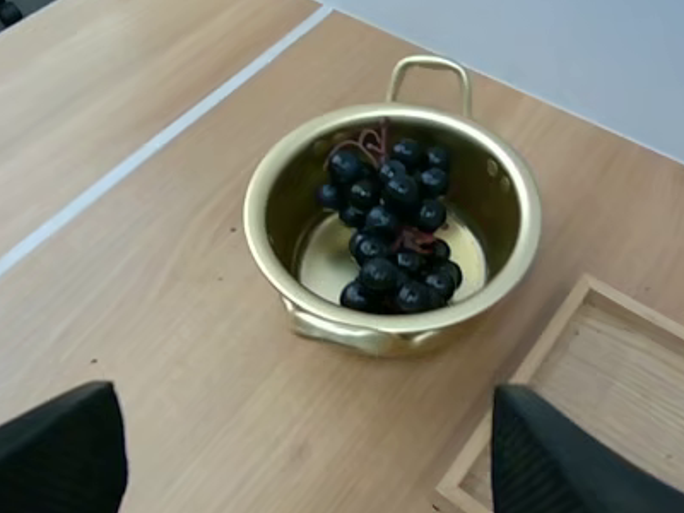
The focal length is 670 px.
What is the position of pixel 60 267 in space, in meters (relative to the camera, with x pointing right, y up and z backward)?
(-0.185, -0.007, -0.450)

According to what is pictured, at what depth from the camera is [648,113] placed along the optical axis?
0.463 meters

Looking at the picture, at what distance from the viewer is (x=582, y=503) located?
0.249 feet

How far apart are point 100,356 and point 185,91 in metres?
0.239

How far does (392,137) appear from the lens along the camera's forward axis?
16.62 inches

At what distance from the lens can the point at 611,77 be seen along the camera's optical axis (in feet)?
1.517

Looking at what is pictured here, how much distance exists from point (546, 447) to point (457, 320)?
0.242 meters

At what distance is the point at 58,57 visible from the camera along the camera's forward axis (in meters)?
0.583

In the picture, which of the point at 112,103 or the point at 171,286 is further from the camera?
the point at 112,103

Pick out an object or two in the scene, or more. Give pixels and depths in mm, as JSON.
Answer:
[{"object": "wooden tray", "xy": [652, 399], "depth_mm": 363}, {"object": "open gold pot", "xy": [255, 224], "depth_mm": 370}, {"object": "grapes", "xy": [387, 228], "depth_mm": 388}]

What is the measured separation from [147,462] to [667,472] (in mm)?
276

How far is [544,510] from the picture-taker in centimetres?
8.8

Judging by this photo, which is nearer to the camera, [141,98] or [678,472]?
[678,472]

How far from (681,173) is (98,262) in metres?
0.413

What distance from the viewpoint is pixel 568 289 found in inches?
16.40

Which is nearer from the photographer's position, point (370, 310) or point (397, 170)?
point (370, 310)

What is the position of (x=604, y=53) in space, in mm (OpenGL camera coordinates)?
(185, 143, -452)

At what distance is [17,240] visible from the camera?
0.466 meters
